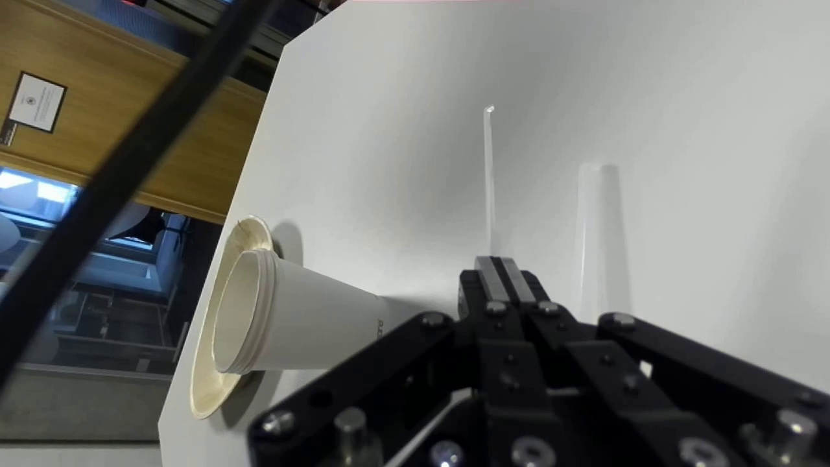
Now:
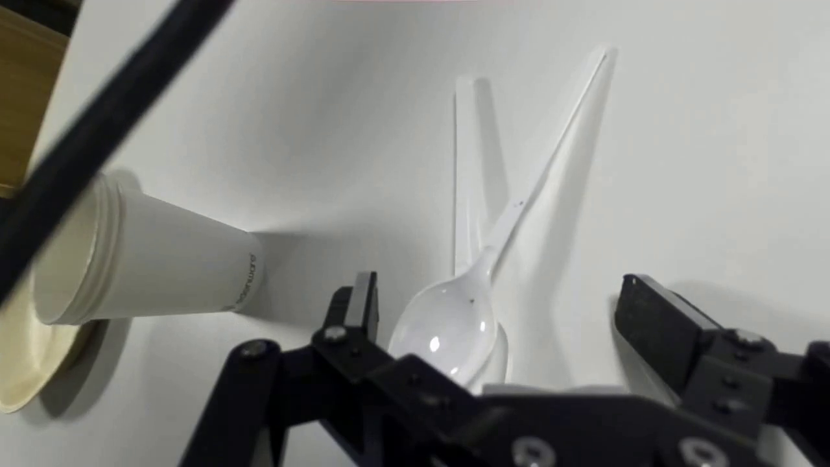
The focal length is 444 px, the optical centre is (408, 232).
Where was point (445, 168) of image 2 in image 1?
[561, 259]
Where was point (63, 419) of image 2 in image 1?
[234, 431]
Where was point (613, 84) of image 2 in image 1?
[758, 186]
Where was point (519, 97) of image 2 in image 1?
[645, 191]
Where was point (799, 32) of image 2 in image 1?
out of view
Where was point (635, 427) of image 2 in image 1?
on the gripper
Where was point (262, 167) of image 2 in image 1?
[396, 234]
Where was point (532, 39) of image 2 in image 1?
[662, 129]
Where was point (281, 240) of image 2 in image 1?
[407, 307]
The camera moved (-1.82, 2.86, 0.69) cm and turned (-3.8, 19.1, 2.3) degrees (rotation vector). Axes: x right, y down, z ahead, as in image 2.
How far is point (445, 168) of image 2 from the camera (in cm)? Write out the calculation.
Same point in image 1: (561, 259)
Lens distortion: small
Without the rotation = (561, 259) rotated by (3.8, -19.1, -2.3) degrees = (408, 226)
Disparity in y = 226 - 168 = 58 px
Pixels from centre = 226 - 232 = -6 px
Depth = (focal length * move down - pixels from centre * move ahead) / disparity = (444 * 2.86 - (-6) * 0.69) / 58 = (1269.84 - (-4.14)) / 58 = 1273.98 / 58 = 22.0 cm
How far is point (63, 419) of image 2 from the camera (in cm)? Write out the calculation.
Same point in image 1: (234, 431)
Lens distortion: small
Without the rotation = (234, 431) rotated by (3.8, -19.1, -2.3) degrees = (49, 446)
Disparity in y = 446 - 419 = 27 px
Pixels from centre = 446 - 232 = 214 px
Depth = (focal length * move down - pixels from centre * move ahead) / disparity = (444 * 2.86 - 214 * 0.69) / 27 = (1269.84 - 147.66) / 27 = 1122.18 / 27 = 41.6 cm
